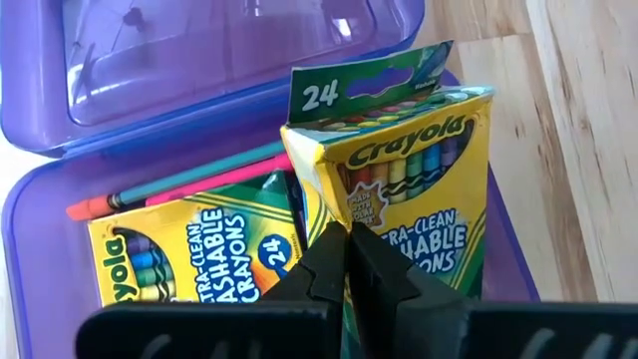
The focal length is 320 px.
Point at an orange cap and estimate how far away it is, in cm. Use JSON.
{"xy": [92, 208], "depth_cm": 16.5}
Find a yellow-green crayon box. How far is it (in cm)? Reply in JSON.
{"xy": [204, 248], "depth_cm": 14.2}
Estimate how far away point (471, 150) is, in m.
0.115
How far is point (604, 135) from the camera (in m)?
0.173
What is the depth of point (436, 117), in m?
0.107
